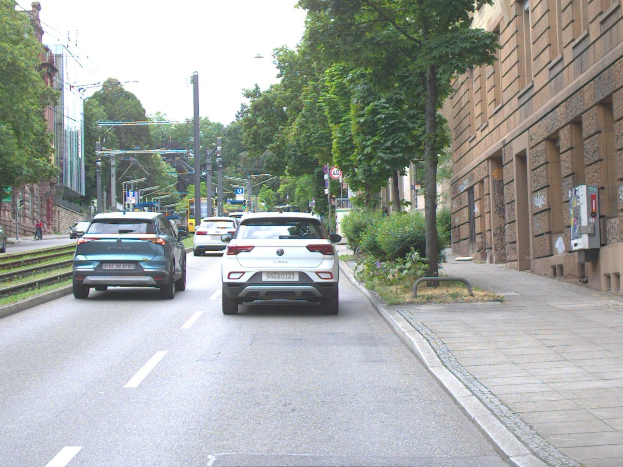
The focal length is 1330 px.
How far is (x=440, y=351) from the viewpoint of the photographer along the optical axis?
46.0 feet

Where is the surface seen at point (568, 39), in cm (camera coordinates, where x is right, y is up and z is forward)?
(495, 371, 2571)

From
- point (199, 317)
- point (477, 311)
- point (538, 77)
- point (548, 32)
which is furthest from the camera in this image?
point (538, 77)

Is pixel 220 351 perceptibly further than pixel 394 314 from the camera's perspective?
No

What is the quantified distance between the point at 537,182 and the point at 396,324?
11395 mm

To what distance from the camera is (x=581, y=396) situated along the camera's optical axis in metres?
10.7

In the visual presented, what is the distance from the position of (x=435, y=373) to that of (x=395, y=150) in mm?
13858

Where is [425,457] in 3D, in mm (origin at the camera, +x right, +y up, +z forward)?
(735, -1435, 8622)

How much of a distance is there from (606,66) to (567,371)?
10.5m

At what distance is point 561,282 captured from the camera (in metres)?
24.5

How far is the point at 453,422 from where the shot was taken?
10034 mm

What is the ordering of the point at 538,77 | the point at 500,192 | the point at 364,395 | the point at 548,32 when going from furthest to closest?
the point at 500,192 → the point at 538,77 → the point at 548,32 → the point at 364,395

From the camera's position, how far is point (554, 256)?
86.7ft

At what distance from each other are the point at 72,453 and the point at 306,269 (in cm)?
1065

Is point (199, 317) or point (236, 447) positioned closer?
point (236, 447)

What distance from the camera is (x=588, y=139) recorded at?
2331 centimetres

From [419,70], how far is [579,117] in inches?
121

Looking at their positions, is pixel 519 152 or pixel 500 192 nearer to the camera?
pixel 519 152

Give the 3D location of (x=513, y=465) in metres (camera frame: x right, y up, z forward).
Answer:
(1.25, -1.42, 8.24)

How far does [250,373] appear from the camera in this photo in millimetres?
12910

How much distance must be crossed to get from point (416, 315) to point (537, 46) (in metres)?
12.8

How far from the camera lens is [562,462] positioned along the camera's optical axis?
7914mm

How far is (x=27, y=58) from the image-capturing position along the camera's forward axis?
64618mm
